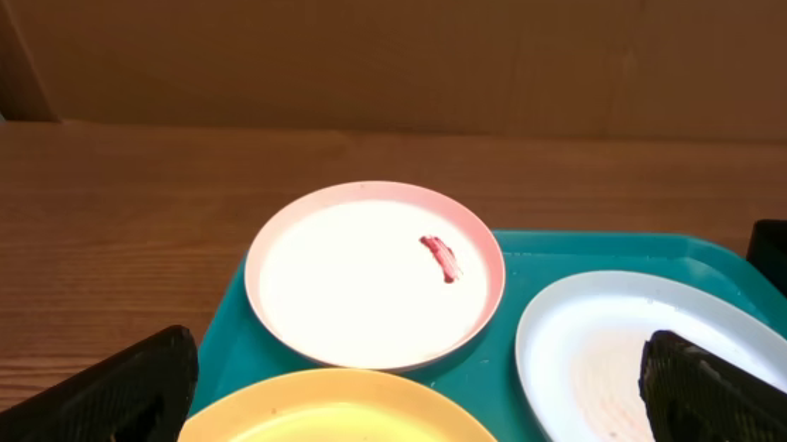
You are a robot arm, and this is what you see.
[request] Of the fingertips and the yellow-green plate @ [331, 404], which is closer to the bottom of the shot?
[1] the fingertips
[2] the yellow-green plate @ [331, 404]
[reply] [2] the yellow-green plate @ [331, 404]
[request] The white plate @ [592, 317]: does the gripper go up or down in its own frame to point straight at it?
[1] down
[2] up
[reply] [1] down
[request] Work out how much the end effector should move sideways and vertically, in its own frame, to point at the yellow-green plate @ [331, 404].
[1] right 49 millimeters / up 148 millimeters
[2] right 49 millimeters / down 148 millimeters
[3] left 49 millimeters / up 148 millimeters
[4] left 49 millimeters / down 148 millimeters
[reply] [4] left 49 millimeters / down 148 millimeters
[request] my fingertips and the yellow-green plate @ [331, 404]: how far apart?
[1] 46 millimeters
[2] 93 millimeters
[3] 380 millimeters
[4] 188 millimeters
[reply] [4] 188 millimeters
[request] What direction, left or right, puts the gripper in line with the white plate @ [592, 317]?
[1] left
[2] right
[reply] [2] right
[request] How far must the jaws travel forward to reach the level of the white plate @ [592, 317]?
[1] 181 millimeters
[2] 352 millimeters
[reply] [1] 181 millimeters
